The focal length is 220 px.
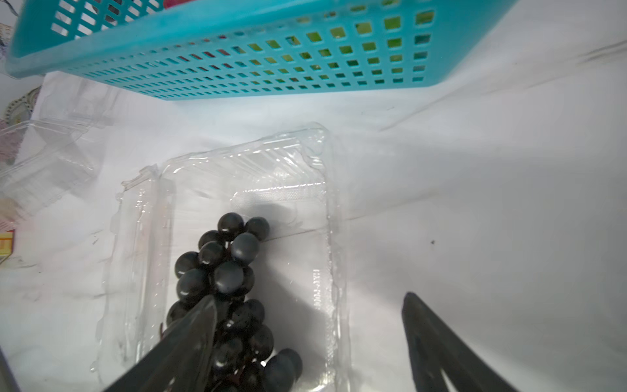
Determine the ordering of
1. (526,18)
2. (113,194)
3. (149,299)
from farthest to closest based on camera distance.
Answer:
(113,194), (149,299), (526,18)

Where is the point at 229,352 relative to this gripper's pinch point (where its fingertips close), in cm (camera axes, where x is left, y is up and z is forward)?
(4.3, -3.4, 2.6)

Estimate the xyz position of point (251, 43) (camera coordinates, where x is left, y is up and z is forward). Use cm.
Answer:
(2.6, 6.5, 10.5)

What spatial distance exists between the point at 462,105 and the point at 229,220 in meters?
0.16

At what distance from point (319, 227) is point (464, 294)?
0.09 metres

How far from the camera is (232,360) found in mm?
121

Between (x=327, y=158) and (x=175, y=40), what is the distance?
107 mm

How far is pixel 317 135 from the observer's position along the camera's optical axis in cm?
17.0

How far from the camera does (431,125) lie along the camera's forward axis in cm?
13.9

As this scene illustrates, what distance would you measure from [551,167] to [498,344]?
0.09 m

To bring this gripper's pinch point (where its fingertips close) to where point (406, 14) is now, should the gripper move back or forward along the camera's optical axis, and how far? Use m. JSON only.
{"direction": "back", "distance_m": 0.020}

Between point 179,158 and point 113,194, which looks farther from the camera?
point 113,194

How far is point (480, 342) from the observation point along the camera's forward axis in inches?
4.48

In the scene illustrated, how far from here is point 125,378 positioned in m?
0.06

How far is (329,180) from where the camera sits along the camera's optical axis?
160mm

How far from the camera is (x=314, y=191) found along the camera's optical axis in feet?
0.54

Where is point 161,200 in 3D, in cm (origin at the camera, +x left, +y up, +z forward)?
(15.0, -1.2, 22.8)

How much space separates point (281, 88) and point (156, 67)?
3.30 inches

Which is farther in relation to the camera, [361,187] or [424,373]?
[361,187]

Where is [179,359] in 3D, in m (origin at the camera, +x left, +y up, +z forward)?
(0.040, -0.051, 0.070)

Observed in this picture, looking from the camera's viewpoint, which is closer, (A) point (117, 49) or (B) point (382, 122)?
(A) point (117, 49)

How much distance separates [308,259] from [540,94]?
16.3 centimetres

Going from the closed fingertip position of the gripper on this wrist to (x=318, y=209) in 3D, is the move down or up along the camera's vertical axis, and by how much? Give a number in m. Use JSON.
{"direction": "up", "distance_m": 0.037}

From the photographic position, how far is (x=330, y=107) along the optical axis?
0.555ft

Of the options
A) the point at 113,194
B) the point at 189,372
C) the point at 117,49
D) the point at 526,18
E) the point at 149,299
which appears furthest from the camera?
the point at 113,194

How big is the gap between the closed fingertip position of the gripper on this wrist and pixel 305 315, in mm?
64

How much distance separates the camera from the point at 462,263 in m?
0.12
